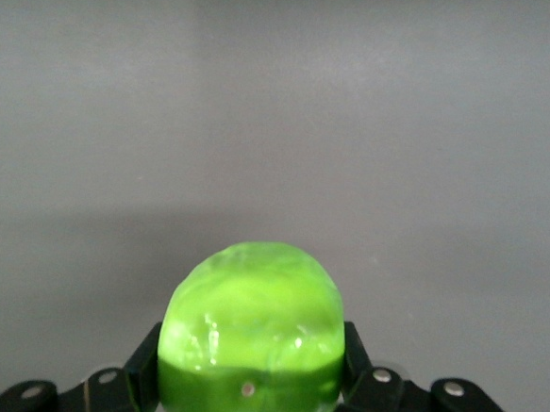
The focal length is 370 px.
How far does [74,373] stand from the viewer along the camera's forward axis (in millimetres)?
480

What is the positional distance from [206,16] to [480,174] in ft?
1.139

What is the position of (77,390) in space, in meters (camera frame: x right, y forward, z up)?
(-0.062, 0.111, -0.058)

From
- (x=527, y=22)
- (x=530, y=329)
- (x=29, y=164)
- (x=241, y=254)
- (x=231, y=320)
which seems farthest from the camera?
(x=530, y=329)

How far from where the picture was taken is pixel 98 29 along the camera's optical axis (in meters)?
0.384

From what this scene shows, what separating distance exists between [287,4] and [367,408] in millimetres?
386

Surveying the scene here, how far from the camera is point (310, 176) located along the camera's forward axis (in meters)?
0.417

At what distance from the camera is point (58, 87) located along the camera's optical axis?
15.63 inches

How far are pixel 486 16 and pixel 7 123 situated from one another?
0.530 metres

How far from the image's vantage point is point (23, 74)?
15.52 inches

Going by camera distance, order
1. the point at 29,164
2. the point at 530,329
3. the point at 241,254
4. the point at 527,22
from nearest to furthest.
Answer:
the point at 241,254 → the point at 527,22 → the point at 29,164 → the point at 530,329

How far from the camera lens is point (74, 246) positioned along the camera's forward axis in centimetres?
43.9

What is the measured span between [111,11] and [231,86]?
0.144 m

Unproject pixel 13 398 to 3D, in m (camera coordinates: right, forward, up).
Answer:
(-0.073, 0.099, -0.054)

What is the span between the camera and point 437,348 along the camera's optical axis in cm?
46.6

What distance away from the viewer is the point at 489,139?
1.332 ft

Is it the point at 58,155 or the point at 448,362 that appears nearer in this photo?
the point at 58,155

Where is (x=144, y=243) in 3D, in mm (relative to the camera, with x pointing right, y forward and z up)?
(-157, 437, -46)

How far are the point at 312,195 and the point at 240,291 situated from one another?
1.031 feet

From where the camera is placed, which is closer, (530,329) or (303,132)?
(303,132)

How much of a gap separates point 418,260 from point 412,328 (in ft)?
0.302

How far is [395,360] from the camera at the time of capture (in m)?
0.470

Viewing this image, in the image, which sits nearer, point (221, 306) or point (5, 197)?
point (221, 306)
